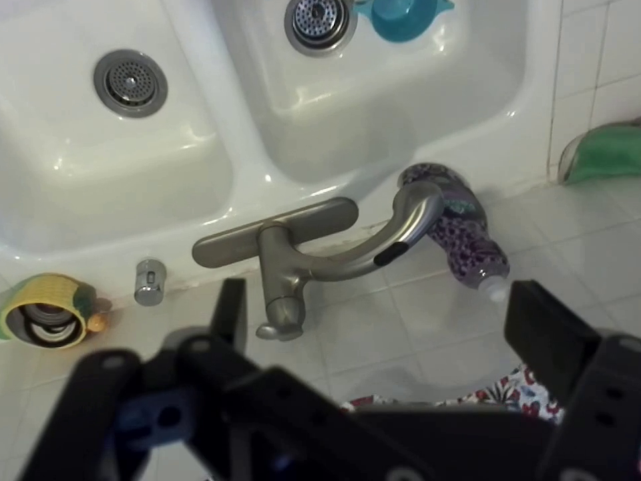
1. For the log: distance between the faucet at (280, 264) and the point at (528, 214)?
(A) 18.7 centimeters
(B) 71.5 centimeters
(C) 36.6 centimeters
C
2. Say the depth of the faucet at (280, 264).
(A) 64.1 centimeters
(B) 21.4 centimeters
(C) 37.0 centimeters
A
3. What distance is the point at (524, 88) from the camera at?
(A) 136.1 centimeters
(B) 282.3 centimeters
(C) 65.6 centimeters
C
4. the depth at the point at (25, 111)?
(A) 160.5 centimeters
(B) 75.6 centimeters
B
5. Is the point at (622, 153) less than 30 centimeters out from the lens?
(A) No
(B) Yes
A
